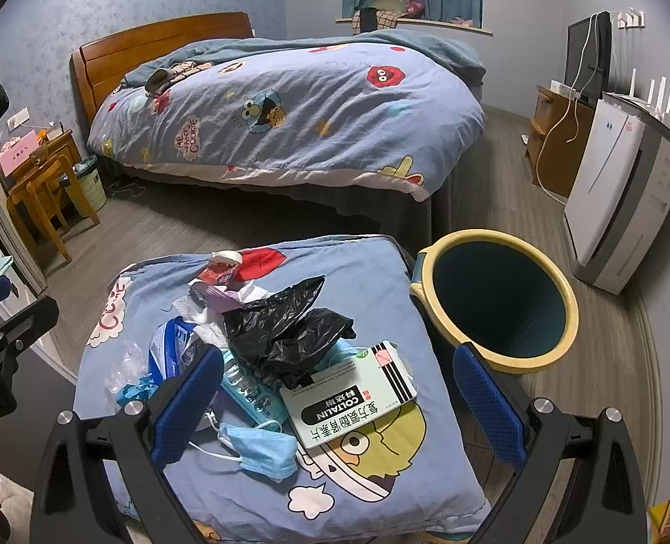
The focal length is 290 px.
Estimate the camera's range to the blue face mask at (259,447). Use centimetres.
~22.3 centimetres

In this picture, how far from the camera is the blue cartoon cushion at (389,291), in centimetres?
~39.2 centimetres

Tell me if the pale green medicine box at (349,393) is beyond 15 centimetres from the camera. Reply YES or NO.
YES

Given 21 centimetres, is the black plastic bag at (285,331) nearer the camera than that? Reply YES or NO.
NO

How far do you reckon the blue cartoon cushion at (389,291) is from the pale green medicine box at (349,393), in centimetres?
~16.6 centimetres

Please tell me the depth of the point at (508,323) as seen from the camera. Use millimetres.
~482 millimetres

